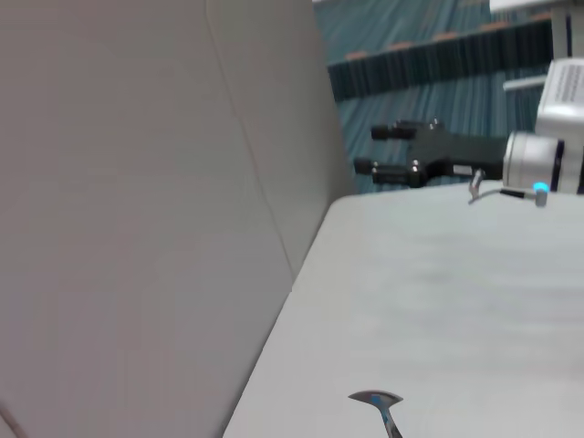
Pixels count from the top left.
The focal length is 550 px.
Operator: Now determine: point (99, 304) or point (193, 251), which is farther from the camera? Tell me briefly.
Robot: The more distant is point (193, 251).
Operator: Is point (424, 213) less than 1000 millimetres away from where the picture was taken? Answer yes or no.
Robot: yes
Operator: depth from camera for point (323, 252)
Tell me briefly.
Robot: 794 millimetres from the camera.
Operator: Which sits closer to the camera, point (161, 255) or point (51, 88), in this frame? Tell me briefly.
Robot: That's point (51, 88).
